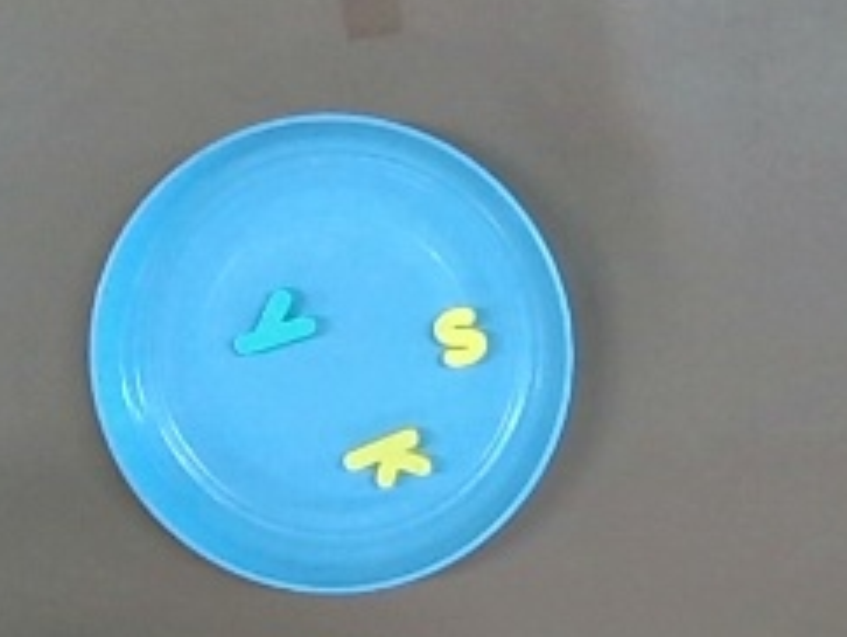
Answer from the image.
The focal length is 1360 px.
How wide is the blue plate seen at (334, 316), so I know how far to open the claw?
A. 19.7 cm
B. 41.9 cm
A.

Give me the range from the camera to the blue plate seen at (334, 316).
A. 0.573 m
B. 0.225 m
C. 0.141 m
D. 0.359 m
A.

